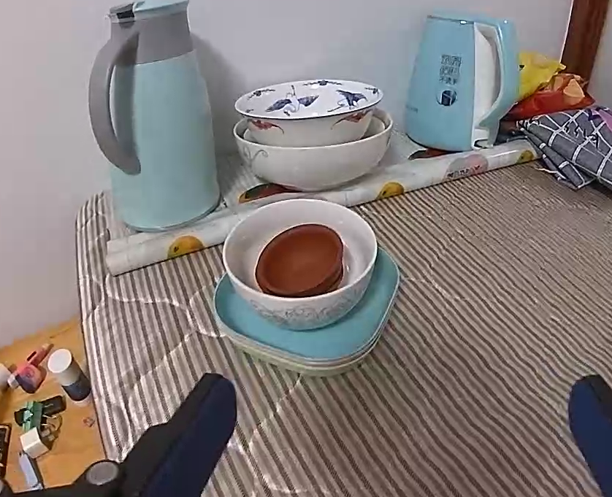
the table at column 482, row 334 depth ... 37.4 centimetres.
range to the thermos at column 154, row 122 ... 42.2 centimetres.
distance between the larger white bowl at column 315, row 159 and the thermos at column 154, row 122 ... 17.4 centimetres.
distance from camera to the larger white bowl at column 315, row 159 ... 47.2 centimetres.
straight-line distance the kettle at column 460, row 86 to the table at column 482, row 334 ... 36.6 centimetres.
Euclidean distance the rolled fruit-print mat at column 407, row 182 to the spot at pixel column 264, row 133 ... 18.4 centimetres.
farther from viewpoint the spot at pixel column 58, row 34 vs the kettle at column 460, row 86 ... The kettle at column 460, row 86.
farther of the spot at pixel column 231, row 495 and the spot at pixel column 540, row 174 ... The spot at pixel column 540, row 174.
